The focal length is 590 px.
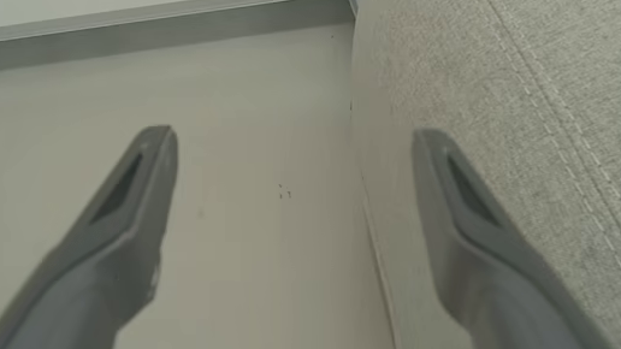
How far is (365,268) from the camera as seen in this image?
518 millimetres

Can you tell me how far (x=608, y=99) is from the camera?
0.625 feet

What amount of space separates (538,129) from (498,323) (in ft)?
0.449

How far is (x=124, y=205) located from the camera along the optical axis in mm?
94

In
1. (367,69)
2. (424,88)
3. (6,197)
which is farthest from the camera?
(6,197)

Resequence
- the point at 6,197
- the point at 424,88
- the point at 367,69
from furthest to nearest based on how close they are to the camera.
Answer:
the point at 6,197, the point at 367,69, the point at 424,88

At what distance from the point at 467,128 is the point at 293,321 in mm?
304

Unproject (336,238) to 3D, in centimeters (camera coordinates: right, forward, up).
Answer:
(2.3, 53.7, -5.6)

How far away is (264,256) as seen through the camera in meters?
0.530

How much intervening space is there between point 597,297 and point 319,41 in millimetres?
569

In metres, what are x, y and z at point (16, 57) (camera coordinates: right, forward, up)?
(-0.376, 0.720, 0.148)

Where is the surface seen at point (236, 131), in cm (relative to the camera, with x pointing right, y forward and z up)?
(-7.7, 62.0, 4.5)

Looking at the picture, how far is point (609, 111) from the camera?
189 millimetres

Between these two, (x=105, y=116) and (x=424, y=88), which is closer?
(x=424, y=88)

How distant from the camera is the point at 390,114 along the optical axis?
0.969 ft

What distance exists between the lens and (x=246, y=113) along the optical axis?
25.09 inches

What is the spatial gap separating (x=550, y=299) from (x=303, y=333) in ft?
1.386

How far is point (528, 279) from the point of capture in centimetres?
8.2

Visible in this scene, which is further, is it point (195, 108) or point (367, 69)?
point (195, 108)

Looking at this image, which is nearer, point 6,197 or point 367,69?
point 367,69

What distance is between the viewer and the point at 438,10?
263mm

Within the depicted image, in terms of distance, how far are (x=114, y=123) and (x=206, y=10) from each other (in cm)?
16.7

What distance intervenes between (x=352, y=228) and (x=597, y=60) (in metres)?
0.358
